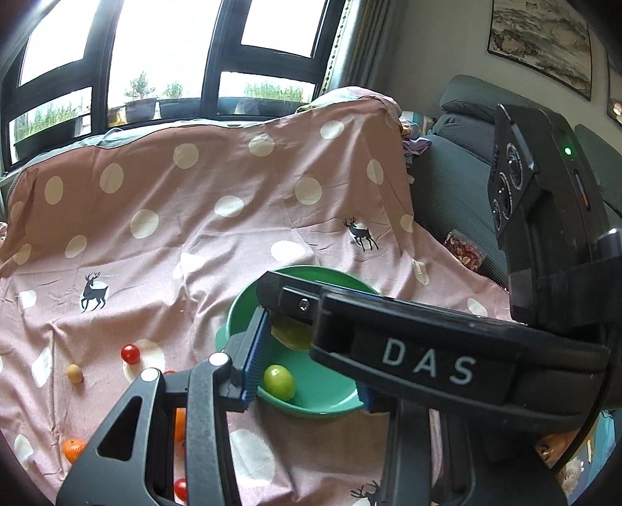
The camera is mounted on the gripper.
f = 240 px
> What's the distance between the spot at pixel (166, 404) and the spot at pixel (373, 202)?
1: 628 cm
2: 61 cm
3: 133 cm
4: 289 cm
2
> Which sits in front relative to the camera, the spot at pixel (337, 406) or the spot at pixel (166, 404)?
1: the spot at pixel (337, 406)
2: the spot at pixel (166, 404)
2
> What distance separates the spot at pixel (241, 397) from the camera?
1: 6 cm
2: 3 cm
1
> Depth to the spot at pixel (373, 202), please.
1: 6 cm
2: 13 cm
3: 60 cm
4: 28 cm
3
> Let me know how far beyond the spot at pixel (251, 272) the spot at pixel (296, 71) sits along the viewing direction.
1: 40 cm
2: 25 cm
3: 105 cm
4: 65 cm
4
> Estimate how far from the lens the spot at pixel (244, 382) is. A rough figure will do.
7 cm
